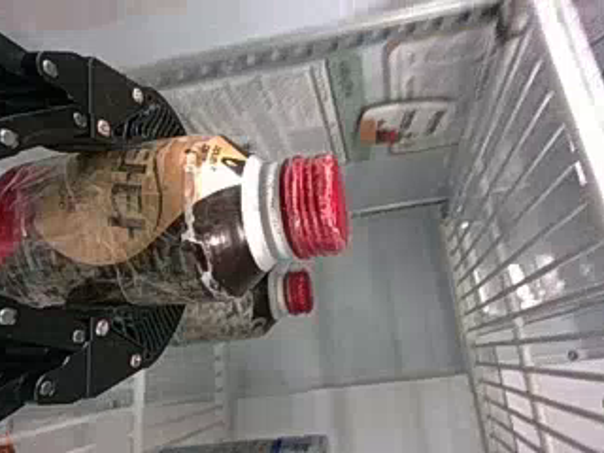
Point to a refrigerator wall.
column 395, row 180
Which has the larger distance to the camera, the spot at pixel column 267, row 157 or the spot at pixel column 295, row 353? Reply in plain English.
I think the spot at pixel column 295, row 353.
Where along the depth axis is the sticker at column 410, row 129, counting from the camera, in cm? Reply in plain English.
The depth is 30.1 cm.
